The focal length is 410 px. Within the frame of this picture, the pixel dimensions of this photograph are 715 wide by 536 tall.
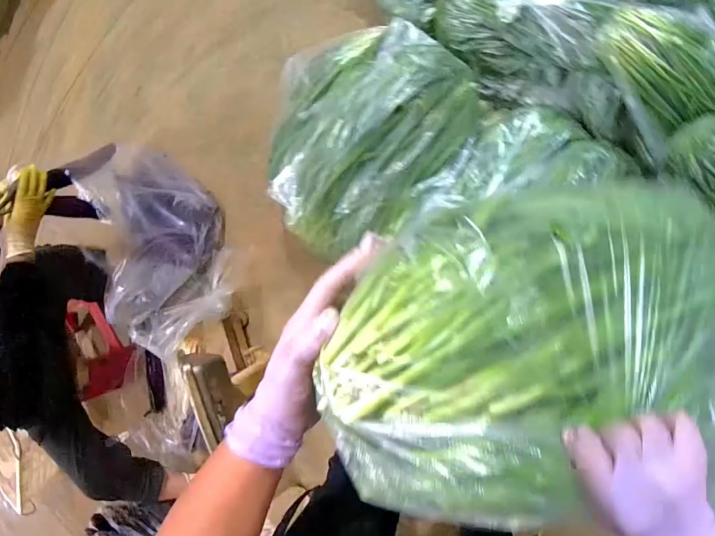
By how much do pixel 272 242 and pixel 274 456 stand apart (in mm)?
772

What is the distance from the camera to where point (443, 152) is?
2.087 feet

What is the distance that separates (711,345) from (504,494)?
208 millimetres

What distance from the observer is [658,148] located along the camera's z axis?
0.48 meters

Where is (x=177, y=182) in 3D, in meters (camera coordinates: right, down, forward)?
(-0.446, -0.218, 0.931)

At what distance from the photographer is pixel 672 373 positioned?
0.716 ft

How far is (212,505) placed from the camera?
0.26 m

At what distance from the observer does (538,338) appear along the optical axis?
23.2 cm

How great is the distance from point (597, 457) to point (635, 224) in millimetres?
192

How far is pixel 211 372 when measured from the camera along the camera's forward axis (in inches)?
25.05

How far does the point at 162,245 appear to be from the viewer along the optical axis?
83.8 cm

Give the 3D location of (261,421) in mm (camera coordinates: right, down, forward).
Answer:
(-72, 109, 278)

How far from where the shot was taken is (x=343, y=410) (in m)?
0.23

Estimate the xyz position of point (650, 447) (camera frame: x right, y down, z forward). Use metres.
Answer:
(0.154, 0.093, 0.161)

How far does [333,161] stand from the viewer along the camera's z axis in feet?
2.11

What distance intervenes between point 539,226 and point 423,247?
3.75 inches
